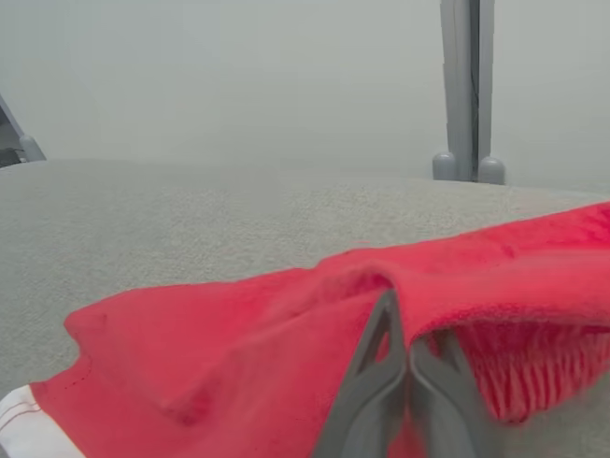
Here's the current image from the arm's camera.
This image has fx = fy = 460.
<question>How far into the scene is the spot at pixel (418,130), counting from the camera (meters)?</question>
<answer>0.71 m.</answer>
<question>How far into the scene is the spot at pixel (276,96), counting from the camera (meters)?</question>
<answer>0.80 m.</answer>
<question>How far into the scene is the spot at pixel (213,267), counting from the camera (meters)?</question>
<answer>0.33 m.</answer>
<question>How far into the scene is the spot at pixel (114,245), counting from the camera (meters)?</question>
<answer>0.39 m.</answer>
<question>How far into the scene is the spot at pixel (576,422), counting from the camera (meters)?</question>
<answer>0.17 m.</answer>
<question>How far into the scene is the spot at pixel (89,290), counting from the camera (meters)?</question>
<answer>0.34 m.</answer>
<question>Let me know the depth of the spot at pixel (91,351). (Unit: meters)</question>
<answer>0.27 m.</answer>
